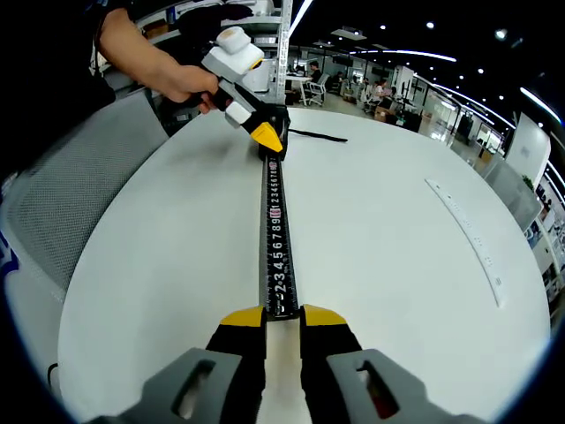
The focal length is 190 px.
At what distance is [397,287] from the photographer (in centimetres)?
15.1

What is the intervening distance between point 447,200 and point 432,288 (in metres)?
0.24

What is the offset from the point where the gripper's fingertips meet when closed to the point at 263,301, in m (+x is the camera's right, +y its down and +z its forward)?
(-0.021, 0.000, 0.004)

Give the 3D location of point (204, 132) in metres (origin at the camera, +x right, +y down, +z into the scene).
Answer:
(-0.198, -0.210, 0.388)

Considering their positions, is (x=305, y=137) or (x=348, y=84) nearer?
(x=305, y=137)

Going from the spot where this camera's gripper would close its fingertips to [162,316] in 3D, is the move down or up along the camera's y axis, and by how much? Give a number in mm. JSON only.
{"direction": "down", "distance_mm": 20}

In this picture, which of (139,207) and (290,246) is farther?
(139,207)

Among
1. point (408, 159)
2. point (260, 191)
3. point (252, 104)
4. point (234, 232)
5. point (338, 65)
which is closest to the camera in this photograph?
point (234, 232)

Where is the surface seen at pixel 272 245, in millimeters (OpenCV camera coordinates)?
(-12, 22, 157)

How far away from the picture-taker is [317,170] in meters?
0.28

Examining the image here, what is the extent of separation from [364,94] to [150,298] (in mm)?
5904

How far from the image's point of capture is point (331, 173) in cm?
28.0

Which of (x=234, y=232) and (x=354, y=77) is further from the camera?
(x=354, y=77)

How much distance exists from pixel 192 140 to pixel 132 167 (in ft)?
0.47

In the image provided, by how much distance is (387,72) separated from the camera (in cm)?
393.1

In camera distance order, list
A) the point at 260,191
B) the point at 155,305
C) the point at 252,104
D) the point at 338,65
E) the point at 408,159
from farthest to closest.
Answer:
the point at 338,65
the point at 408,159
the point at 252,104
the point at 260,191
the point at 155,305

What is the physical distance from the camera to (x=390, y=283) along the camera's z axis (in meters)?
0.15

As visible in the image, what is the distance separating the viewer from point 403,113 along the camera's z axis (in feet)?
11.53

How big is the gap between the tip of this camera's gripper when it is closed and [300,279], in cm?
3.3

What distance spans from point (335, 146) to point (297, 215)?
231mm

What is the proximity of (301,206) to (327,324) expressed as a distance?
15.6 centimetres

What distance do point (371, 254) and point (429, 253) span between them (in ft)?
0.30

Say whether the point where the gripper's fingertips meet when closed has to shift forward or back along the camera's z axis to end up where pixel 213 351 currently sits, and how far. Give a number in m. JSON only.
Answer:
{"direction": "back", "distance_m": 0.067}

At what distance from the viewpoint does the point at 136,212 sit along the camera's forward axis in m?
0.19

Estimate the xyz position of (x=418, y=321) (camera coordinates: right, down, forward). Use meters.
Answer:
(0.125, 0.097, 0.124)

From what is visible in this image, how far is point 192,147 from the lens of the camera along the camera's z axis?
0.32 meters

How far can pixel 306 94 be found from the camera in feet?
12.91
